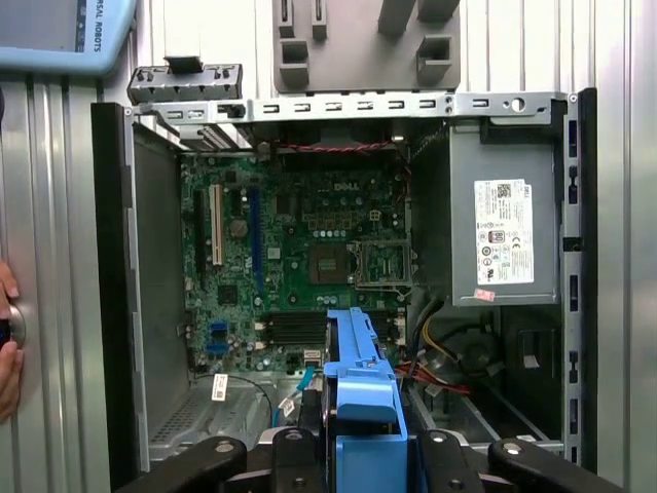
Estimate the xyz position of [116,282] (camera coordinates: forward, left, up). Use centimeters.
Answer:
(29.0, 15.2, -2.6)

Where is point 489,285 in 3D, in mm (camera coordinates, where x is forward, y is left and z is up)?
(303, -121, -29)

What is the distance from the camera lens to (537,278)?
0.303m

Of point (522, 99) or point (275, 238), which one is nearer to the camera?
point (522, 99)

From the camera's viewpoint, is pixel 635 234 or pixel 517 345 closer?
pixel 517 345

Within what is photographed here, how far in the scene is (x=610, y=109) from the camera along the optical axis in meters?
0.458

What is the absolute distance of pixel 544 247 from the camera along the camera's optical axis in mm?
302

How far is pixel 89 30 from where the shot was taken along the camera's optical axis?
425 mm

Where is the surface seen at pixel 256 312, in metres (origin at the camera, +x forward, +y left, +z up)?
(0.446, 0.079, -0.073)

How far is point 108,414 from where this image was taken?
29.1 centimetres

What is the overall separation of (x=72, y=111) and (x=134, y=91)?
0.634 ft

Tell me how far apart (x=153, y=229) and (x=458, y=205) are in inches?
9.95

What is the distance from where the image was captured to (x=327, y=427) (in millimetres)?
117

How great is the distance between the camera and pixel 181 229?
44.3cm

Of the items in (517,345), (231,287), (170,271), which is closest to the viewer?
(517,345)

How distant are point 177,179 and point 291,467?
40.1cm

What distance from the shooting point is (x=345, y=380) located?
0.123m

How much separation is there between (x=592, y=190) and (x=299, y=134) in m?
0.215

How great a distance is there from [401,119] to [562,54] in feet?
0.980

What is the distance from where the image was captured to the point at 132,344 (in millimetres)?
294

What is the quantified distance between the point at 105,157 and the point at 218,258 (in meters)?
0.168

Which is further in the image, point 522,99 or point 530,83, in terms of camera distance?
point 530,83

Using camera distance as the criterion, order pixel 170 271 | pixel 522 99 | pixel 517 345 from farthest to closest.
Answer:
pixel 170 271 → pixel 517 345 → pixel 522 99
